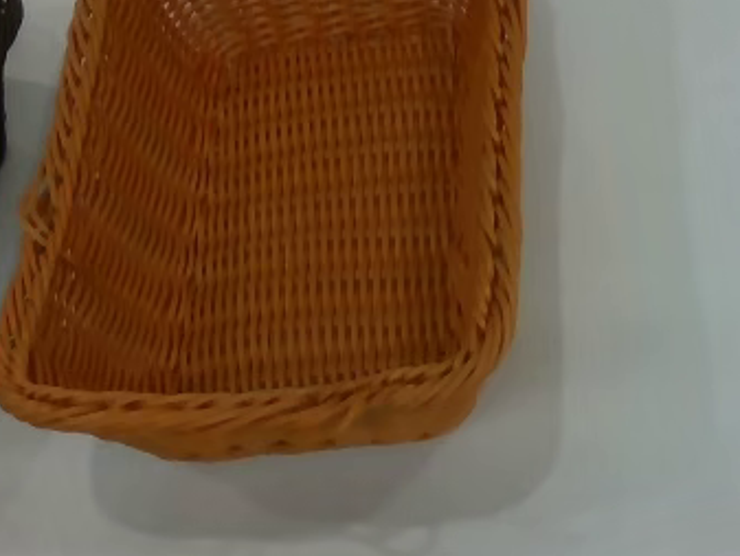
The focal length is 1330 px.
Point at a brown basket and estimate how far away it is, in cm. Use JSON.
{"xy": [286, 143], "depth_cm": 66.8}
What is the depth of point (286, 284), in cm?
62.3
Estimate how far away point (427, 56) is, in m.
0.68
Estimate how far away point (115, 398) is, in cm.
50.8
